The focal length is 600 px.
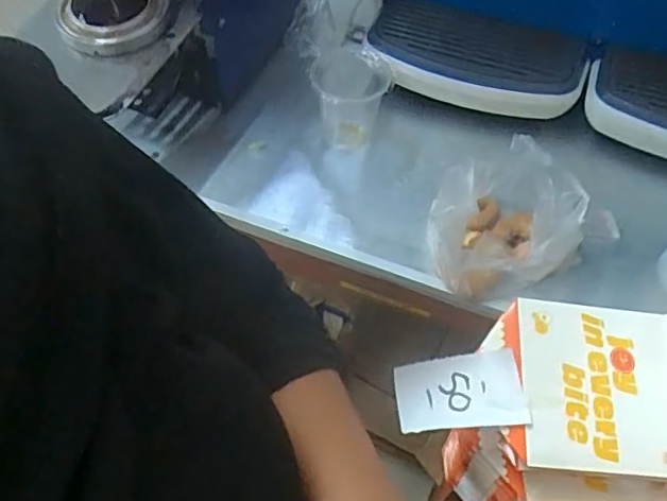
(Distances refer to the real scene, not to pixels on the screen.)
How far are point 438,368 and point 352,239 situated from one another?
295 millimetres

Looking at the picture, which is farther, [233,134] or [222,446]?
[233,134]

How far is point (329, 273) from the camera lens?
2.271ft

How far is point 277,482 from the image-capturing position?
0.979 feet

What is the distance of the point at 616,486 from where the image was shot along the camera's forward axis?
392 millimetres

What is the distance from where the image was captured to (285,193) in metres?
0.70

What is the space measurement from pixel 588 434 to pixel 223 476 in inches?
9.16

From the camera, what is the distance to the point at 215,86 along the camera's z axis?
2.502 feet

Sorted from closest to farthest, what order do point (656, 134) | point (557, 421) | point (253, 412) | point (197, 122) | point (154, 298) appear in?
point (154, 298)
point (253, 412)
point (557, 421)
point (656, 134)
point (197, 122)

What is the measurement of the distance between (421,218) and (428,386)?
32.7cm

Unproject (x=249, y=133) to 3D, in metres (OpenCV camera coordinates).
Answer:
(-0.109, -0.152, 0.771)

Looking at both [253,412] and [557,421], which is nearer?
[253,412]

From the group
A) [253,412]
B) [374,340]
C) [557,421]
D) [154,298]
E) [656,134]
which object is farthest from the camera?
[374,340]

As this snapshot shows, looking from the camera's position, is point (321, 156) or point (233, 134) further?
point (233, 134)

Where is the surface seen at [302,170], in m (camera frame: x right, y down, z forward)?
(-0.038, -0.096, 0.716)

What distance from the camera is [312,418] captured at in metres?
0.34

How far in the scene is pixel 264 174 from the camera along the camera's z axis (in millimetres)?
724

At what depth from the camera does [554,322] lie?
1.304 ft

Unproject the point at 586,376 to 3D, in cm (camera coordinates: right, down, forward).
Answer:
(16.3, 8.1, 38.4)

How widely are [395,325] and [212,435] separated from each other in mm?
815

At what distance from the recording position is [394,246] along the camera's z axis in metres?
0.66

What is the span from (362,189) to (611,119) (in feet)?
0.95

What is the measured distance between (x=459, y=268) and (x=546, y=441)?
24.5cm
